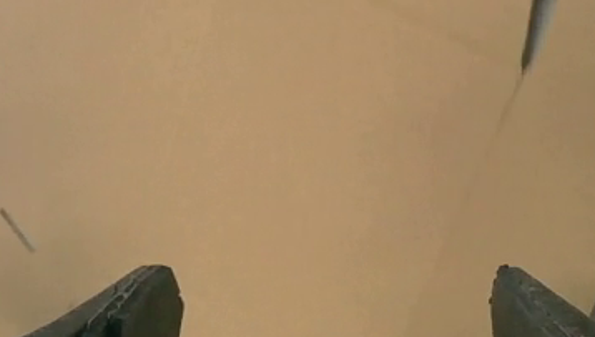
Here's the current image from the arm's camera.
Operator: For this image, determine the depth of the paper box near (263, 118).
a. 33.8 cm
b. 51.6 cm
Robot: a
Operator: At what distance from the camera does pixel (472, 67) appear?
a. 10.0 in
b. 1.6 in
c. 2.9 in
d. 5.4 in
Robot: a
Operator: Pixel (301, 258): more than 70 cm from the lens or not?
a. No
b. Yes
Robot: a
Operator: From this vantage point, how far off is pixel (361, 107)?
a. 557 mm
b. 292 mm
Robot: b
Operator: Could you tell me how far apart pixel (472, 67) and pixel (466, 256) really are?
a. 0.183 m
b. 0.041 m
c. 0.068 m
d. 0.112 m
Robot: c
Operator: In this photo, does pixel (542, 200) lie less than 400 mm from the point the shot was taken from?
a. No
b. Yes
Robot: b
